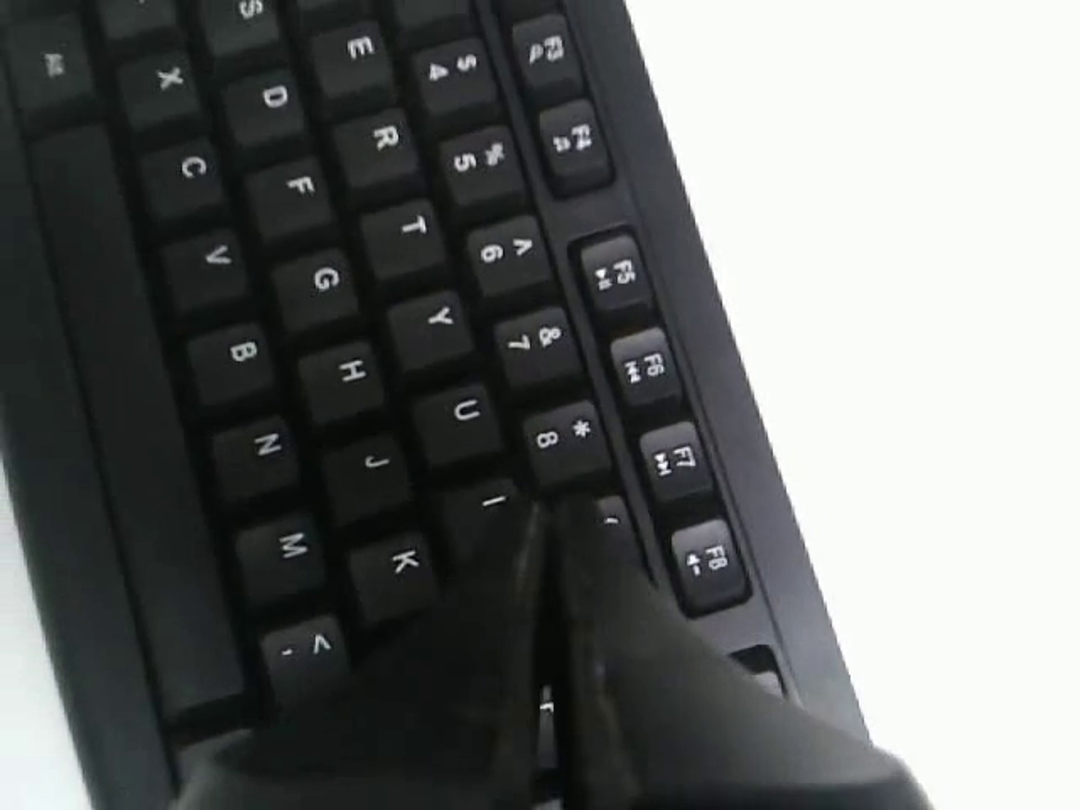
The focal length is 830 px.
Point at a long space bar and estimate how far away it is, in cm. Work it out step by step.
Location: (166, 544)
Endpoints: (60, 133), (207, 702)
Apparent span = sqrt((207 - 60)^2 + (702 - 133)^2) = 588 px
Physical span ≈ 11.4 cm
Distance = focal length * physical span / apparent span = 830 * 11.4 / 588 = 16.1 cm
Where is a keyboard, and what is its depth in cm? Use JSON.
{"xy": [358, 286], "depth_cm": 16.4}
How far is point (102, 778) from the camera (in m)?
0.155
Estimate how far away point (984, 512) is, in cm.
18.1
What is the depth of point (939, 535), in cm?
18.0
